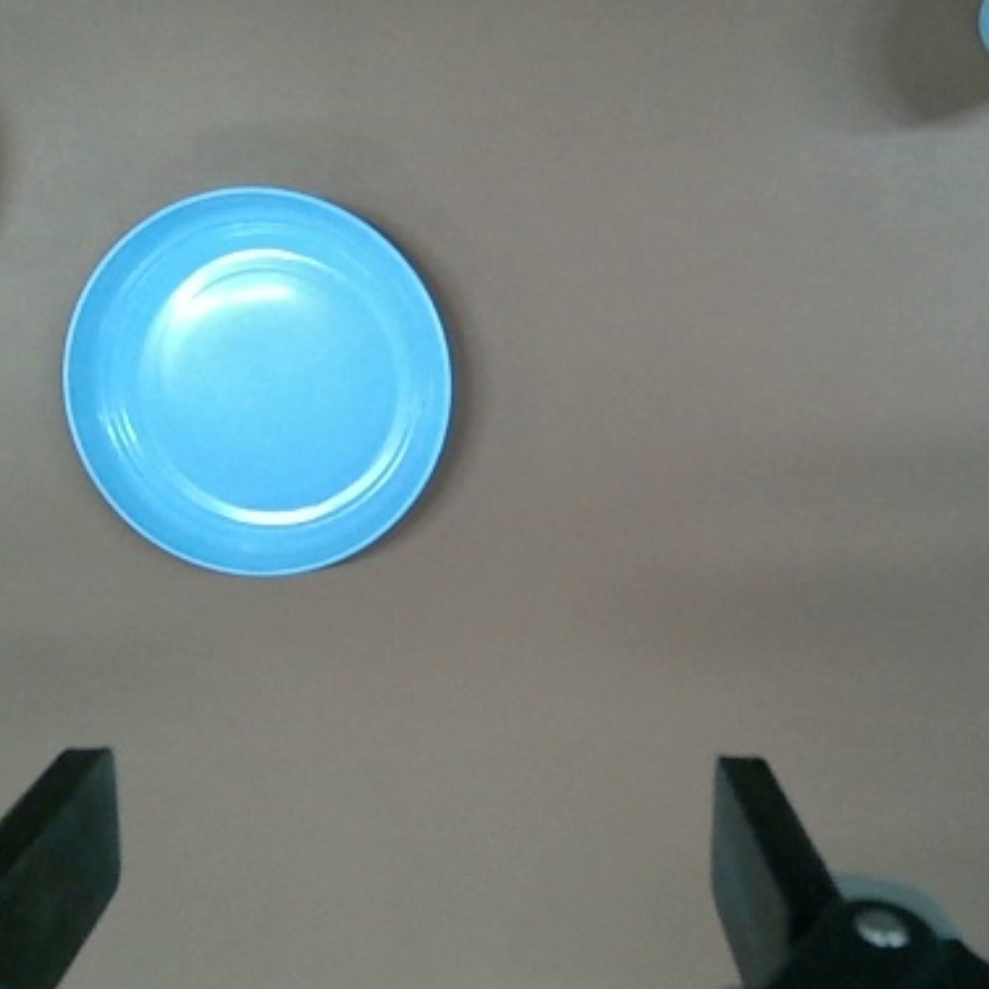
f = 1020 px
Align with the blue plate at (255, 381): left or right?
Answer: left
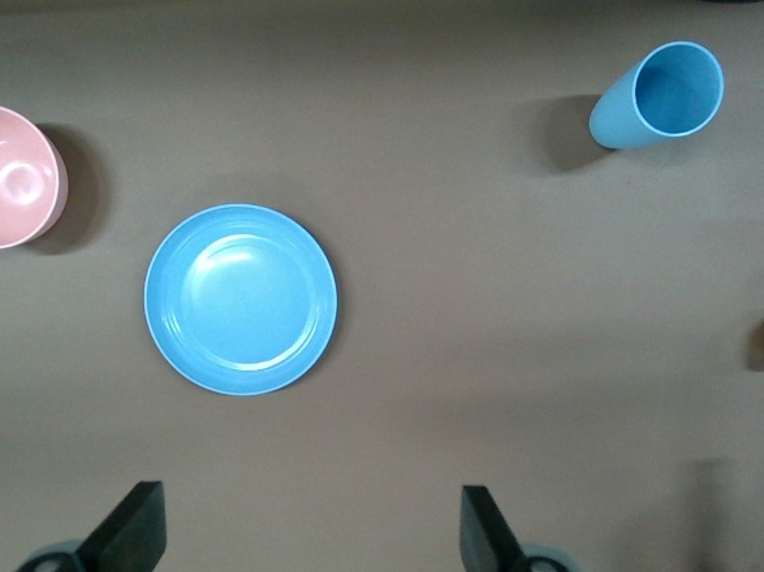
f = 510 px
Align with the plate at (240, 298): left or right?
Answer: left
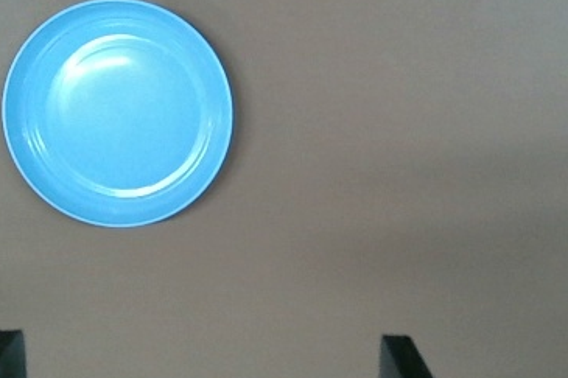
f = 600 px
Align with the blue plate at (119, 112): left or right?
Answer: left
